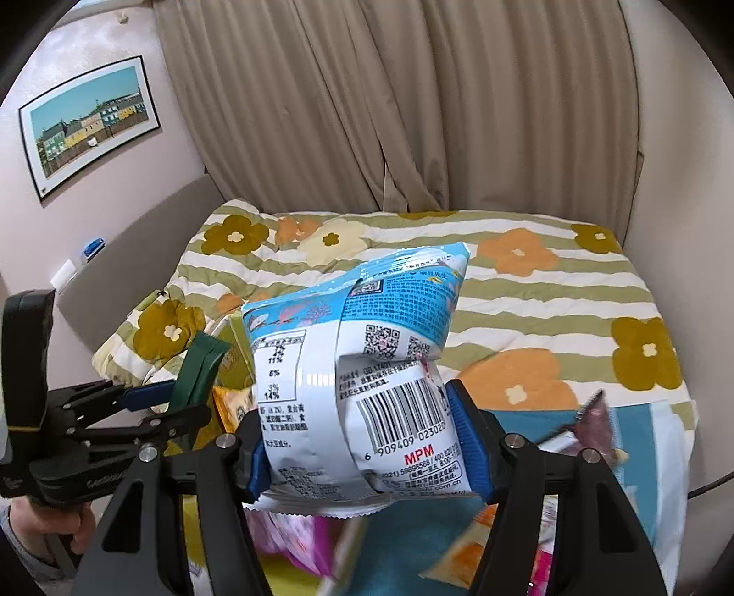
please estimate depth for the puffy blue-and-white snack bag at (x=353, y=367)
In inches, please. 3.0 in
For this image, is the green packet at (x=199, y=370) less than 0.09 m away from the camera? no
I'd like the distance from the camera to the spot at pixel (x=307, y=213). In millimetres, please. 1318 mm
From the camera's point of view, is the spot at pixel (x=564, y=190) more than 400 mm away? yes
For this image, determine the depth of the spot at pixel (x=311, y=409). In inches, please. 2.7 in
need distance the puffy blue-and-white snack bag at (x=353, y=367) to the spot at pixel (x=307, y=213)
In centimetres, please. 137.2 cm
